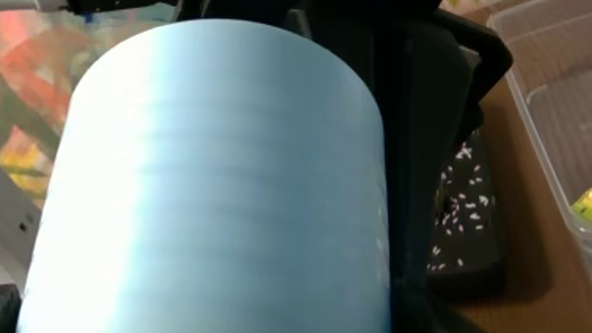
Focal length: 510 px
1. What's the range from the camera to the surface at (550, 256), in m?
0.456
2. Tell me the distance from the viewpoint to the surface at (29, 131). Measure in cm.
109.2
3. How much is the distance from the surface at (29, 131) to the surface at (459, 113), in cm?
116.3
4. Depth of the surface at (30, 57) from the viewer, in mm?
964
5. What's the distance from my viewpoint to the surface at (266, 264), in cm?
7.4
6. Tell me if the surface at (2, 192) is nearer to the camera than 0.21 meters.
No
